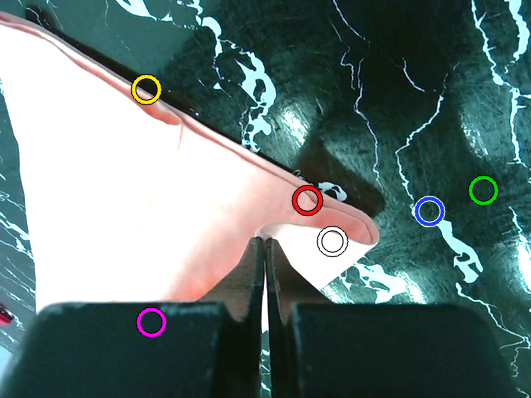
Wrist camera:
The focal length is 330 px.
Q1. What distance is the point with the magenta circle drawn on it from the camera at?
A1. The camera sees the point with the magenta circle drawn on it at a depth of 3.3 cm.

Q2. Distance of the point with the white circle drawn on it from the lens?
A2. Seen from the camera, the point with the white circle drawn on it lies at a depth of 18.6 cm.

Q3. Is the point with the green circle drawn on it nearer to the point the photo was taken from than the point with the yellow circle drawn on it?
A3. yes

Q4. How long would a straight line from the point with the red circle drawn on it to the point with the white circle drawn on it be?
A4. Between the point with the red circle drawn on it and the point with the white circle drawn on it, the distance is 2.7 cm.

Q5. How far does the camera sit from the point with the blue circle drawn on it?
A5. Along the camera's viewing axis, the point with the blue circle drawn on it is 17.4 cm out.

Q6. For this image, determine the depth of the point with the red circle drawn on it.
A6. The point with the red circle drawn on it sits 19.0 cm from the camera.

